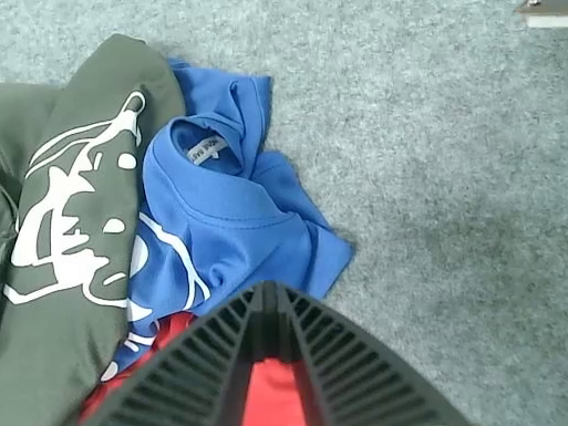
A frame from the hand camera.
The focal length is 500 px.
[request] How far off is pixel column 450, row 169 from whoever took this picture? No need to be exact.
[reply] 0.28 m
[request] Depth estimate for pixel column 421, row 48, please. No need to be exact.
[reply] 0.31 m
[request] Estimate how far pixel column 540, row 257 lies from pixel column 214, row 152 in the physical scene. No need to be exact.
[reply] 0.19 m
[request] How far is pixel column 214, row 152 from me, looking through this camera? No need to be exact.
[reply] 0.30 m
[request] Check whether pixel column 379, row 174 lies at a greater depth than pixel column 301, row 4.
[reply] No
[request] From where this photo was taken, how far away is pixel column 540, row 257? No need to be exact.
[reply] 0.25 m
